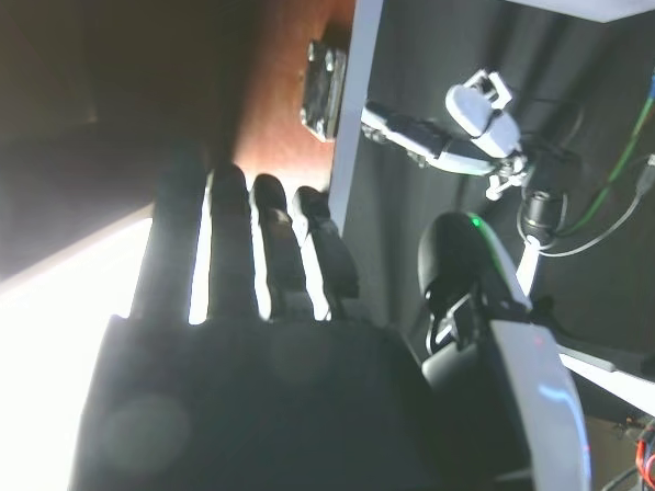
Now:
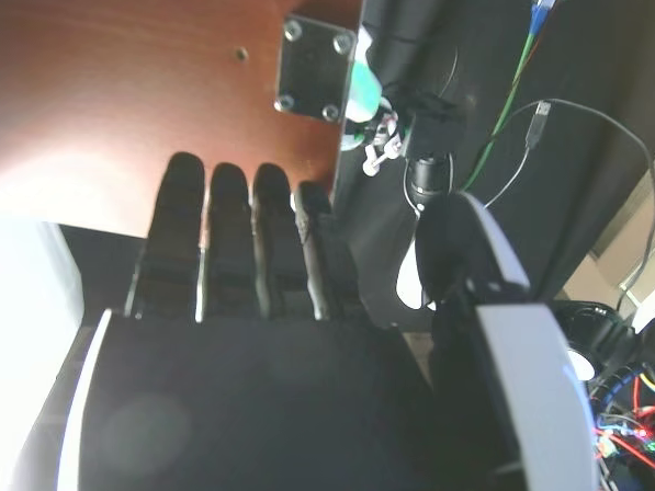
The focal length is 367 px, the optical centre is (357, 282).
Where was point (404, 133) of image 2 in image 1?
[527, 168]
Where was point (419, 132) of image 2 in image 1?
[540, 169]
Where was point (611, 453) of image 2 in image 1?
out of view
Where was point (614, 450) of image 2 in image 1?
out of view
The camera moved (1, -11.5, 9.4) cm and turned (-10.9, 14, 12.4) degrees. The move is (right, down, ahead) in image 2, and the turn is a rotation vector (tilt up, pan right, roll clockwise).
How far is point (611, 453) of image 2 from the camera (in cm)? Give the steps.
Match in image 1: out of view, so can't triangulate
Depth by eye ≈ 30.3 cm
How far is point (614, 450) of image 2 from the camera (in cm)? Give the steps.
Match in image 1: out of view, so can't triangulate
Depth by eye ≈ 30.2 cm
